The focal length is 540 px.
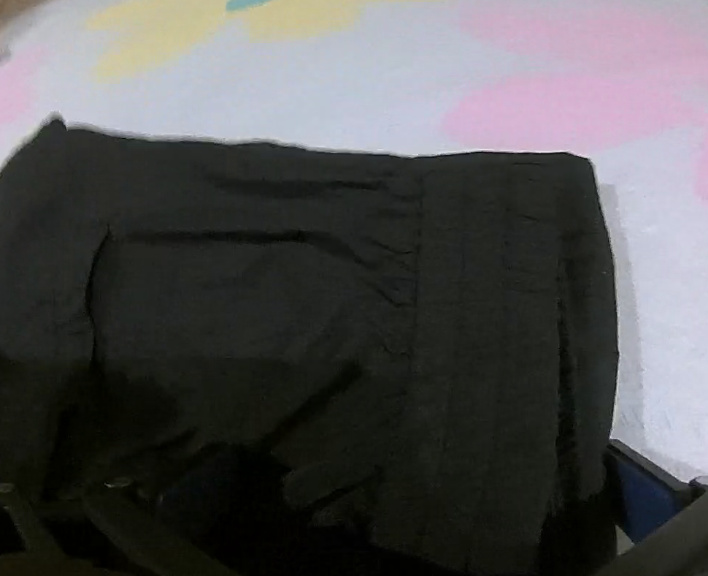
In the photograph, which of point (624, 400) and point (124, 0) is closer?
point (624, 400)

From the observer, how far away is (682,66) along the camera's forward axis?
0.298 m

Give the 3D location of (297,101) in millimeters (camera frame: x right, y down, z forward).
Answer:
(-34, -107, 306)

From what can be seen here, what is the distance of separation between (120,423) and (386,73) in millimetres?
249

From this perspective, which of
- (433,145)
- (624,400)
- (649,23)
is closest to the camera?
(624,400)

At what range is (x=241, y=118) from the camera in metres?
0.302

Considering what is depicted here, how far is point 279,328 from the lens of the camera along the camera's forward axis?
6.76 inches

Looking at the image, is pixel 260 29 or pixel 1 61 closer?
pixel 260 29

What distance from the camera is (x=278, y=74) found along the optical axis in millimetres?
333

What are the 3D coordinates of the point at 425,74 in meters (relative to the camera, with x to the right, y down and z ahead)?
(0.040, -0.126, 0.309)

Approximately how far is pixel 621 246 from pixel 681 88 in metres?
0.161

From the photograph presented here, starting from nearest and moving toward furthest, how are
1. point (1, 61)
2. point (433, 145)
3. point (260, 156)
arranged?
point (260, 156) → point (433, 145) → point (1, 61)

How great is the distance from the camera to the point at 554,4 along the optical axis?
0.372 m

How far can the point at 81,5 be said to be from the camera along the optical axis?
565 millimetres

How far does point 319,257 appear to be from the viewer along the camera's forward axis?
7.32 inches

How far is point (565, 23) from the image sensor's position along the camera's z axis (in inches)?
13.71

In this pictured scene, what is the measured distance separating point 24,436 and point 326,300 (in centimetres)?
11.2

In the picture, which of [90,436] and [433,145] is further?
[433,145]

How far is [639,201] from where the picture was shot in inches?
8.57

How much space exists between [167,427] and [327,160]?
113 mm

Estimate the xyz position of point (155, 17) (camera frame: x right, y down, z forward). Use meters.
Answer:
(-0.197, -0.261, 0.466)

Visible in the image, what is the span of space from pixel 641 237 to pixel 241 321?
0.159 m

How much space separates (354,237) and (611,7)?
34.3cm
